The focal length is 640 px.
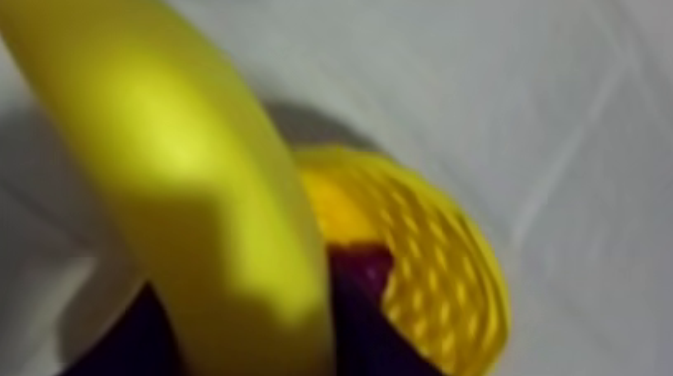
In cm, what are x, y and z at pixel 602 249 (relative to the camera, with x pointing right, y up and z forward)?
(21.6, -5.2, 48.7)

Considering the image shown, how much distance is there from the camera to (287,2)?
34.5 centimetres

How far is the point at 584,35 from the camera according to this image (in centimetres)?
44.2

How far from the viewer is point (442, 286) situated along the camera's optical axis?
1.173 feet

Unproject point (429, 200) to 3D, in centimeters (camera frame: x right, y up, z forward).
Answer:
(4.4, -0.6, 30.0)

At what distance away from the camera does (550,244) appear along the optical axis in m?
0.460

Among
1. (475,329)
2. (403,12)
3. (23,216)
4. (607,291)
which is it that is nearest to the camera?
(23,216)

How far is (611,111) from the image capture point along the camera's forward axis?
0.466 meters

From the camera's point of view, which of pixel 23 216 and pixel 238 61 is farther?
pixel 238 61

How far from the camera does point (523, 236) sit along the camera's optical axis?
1.464ft

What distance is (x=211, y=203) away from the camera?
9.7 centimetres

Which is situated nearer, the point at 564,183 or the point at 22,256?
the point at 22,256

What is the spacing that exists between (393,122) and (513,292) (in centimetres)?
16.4

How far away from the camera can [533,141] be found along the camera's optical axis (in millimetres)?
435

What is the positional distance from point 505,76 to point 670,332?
0.336 meters

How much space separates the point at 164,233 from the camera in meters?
0.098

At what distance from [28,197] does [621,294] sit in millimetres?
461

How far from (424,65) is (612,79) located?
0.582 feet

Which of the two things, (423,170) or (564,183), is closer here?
(423,170)

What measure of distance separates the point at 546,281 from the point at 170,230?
41.6cm

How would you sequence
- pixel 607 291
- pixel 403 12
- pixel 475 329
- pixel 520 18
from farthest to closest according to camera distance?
pixel 607 291 → pixel 520 18 → pixel 403 12 → pixel 475 329

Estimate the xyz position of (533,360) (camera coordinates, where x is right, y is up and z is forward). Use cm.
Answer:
(15.6, -13.6, 47.5)

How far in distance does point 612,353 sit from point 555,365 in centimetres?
7.5
